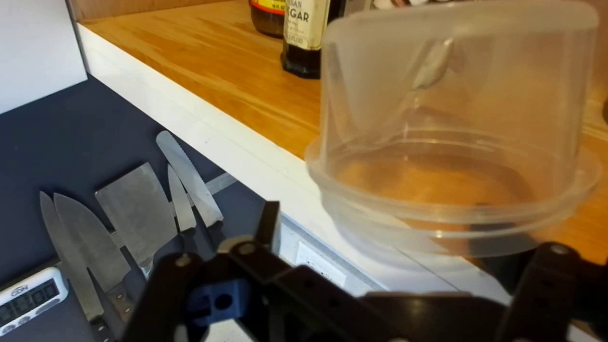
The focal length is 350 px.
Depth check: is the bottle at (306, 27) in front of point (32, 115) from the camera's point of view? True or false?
True

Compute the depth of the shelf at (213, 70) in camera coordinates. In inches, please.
11.0 in

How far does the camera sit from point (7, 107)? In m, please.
0.293 m

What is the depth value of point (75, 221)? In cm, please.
43.4 cm

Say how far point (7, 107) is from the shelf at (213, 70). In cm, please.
17.5 cm

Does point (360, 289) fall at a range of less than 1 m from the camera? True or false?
True

